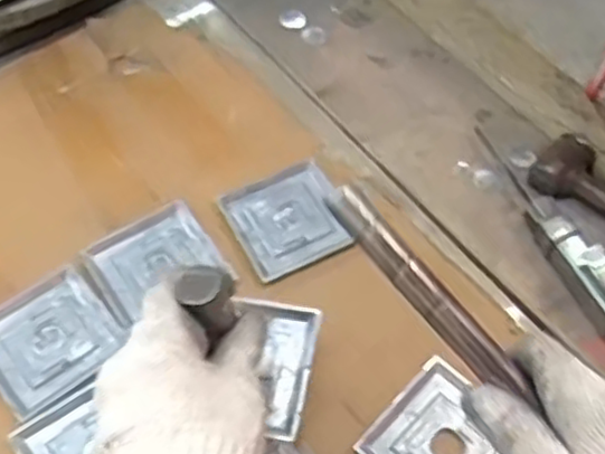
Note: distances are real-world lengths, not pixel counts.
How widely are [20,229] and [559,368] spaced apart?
0.421 metres

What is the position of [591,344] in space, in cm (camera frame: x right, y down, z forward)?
(20.9, 8.6, 56.1)

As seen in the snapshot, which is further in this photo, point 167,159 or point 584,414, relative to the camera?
point 167,159

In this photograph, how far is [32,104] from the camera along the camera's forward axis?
26.75 inches

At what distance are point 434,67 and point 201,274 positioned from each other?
15.65 inches

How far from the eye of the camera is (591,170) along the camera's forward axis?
63.1 centimetres

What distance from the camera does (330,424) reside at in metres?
0.518

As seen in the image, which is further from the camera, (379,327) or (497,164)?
(497,164)

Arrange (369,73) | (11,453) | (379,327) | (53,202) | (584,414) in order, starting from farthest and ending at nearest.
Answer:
1. (369,73)
2. (53,202)
3. (379,327)
4. (11,453)
5. (584,414)

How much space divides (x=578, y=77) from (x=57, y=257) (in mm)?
434

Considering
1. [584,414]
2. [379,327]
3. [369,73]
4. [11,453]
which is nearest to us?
[584,414]

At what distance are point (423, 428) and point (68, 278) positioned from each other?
0.280 m

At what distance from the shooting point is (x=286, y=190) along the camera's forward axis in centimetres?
63.2

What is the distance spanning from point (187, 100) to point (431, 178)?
224 millimetres

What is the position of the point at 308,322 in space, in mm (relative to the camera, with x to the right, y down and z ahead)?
(4, 64, 518)

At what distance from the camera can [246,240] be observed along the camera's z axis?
604mm

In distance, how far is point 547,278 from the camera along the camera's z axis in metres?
0.587

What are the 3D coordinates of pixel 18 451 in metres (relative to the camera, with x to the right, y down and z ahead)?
(-0.187, 0.147, 0.511)

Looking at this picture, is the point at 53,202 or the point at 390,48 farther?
the point at 390,48

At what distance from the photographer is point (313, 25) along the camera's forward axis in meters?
0.759

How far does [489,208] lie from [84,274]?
32.2 centimetres

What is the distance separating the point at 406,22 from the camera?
749 millimetres

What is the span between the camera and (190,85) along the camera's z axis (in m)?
0.696
